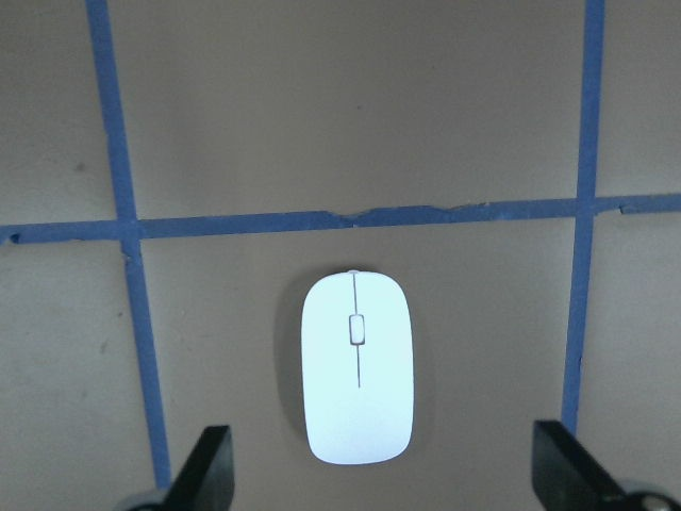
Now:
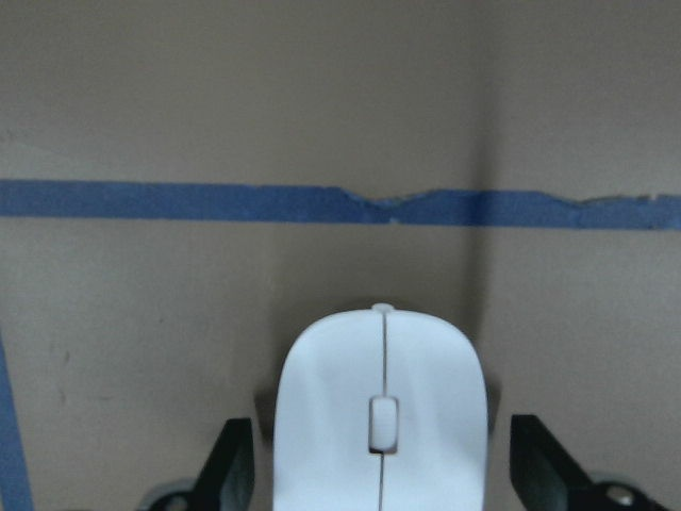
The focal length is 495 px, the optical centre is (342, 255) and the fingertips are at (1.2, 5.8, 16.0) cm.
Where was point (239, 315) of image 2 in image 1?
[277, 282]
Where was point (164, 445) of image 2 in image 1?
[238, 360]
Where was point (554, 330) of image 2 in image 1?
[443, 279]
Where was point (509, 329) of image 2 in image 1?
[420, 279]
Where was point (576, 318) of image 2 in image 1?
[453, 272]
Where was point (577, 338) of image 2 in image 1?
[455, 283]
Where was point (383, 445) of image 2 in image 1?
[357, 340]
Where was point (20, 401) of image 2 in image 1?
[158, 344]
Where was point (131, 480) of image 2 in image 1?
[221, 385]
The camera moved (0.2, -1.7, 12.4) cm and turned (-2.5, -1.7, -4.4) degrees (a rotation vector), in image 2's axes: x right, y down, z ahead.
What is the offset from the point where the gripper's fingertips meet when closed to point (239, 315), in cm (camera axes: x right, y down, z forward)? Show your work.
Same point in image 1: (277, 282)
Lens distortion: small
With the camera's turn undone = (277, 282) rotated by (2.5, 1.7, 4.4) degrees = (291, 256)
Parallax in y = 256 - 315 = -59 px
Pixels from centre = 256 - 255 = 1 px
Depth = (focal length * move down - pixels from centre * move ahead) / parallax = (495 * (-1.7) - 1 * 12.4) / (-59) = (-841.5 - 12.4) / (-59) = -853.9 / (-59) = 14.5 cm
Right of the camera = (x - centre x) * depth / focal length = (239 - 342) * 14.5 / 495 = -3.0 cm
Down from the camera = (y - centre y) * depth / focal length = (315 - 255) * 14.5 / 495 = 1.8 cm
From the fingertips = (right, down, depth) - fingertips = (-3.0, 1.8, 14.5) - (1.2, 5.8, 16.0) = (-4.2, -4.0, -1.5) cm
Between the fingers? no
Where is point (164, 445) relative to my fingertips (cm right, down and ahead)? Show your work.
Same point in image 1: (238, 360)
Lens distortion: small
With the camera's turn undone = (238, 360) rotated by (2.5, 1.7, 4.4) degrees = (247, 330)
Parallax in y = 330 - 445 = -115 px
Pixels from centre = 330 - 255 = 75 px
Depth = (focal length * move down - pixels from centre * move ahead) / parallax = (495 * (-1.7) - 75 * 12.4) / (-115) = (-841.5 - 930) / (-115) = -1771.5 / (-115) = 15.4 cm
Right of the camera = (x - centre x) * depth / focal length = (164 - 342) * 15.4 / 495 = -5.5 cm
Down from the camera = (y - centre y) * depth / focal length = (445 - 255) * 15.4 / 495 = 5.9 cm
From the fingertips = (right, down, depth) - fingertips = (-5.5, 5.9, 15.4) - (1.2, 5.8, 16.0) = (-6.7, 0.1, -0.6) cm
Between the fingers? no
